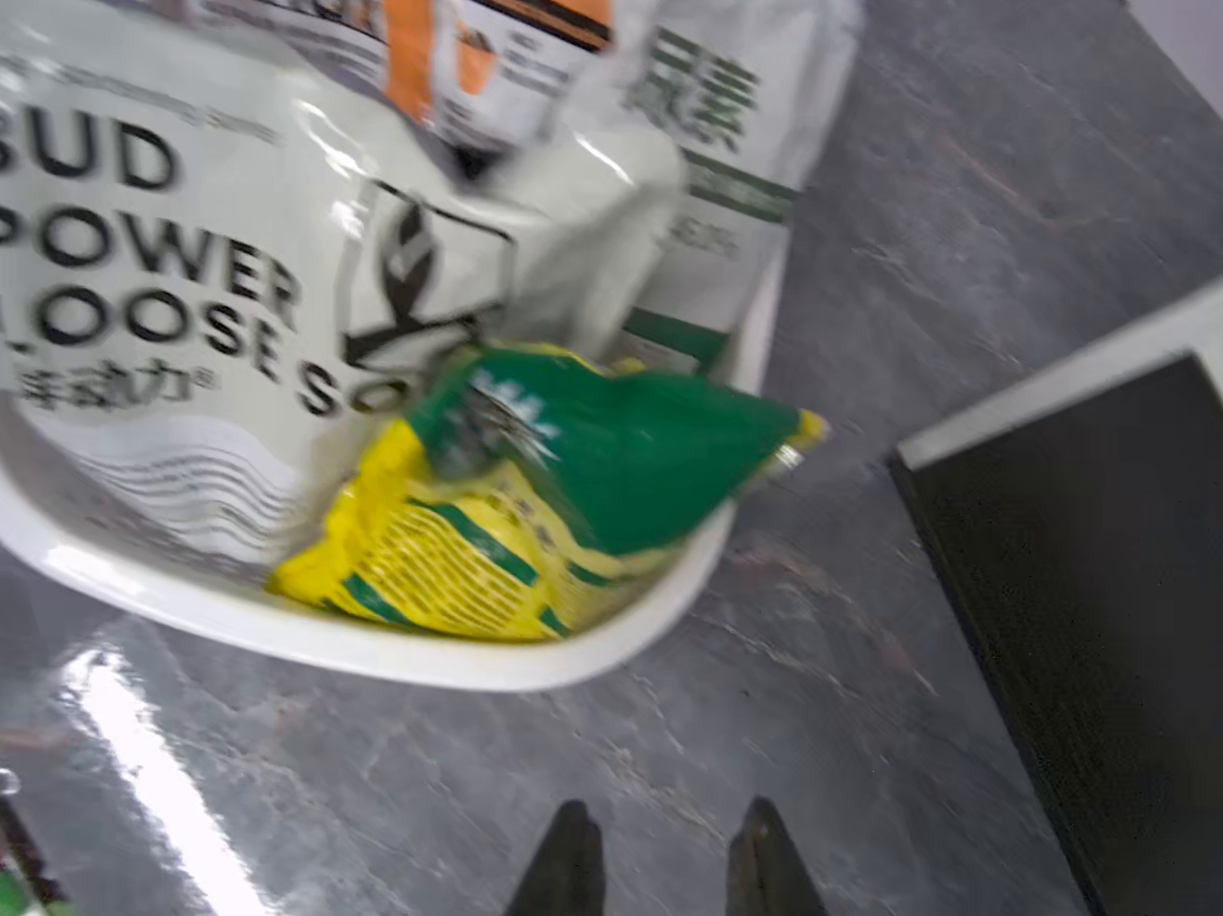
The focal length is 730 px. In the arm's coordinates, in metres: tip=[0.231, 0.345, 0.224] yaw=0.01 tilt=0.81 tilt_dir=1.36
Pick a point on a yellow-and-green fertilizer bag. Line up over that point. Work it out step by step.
Yellow-and-green fertilizer bag: pixel (520, 502)
Going straight down, the gripper lands at: (543, 741)
Offset right in the picture ~ -0.019 m
Offset up in the picture ~ 0.062 m
Picture right, in the arm's axes = (cos(yaw), sin(yaw)) = (cos(0.01), sin(0.01)) = (1.000, 0.010)
Picture up, in the arm's axes = (-sin(yaw), cos(yaw)) = (-0.010, 1.000)
Move = offset right * picture right + offset up * picture up = -0.019 * (1.000, 0.010) + 0.062 * (-0.010, 1.000) = (-0.020, 0.062) m
New position = tip + move = (0.231, 0.345) + (-0.020, 0.062) = (0.211, 0.407) m
Distance to move = sqrt((-0.020)**2 + 0.062**2) = 0.065 m
Lined up before moving (within 0.02 m)? 0.065 >= 0.02, so no
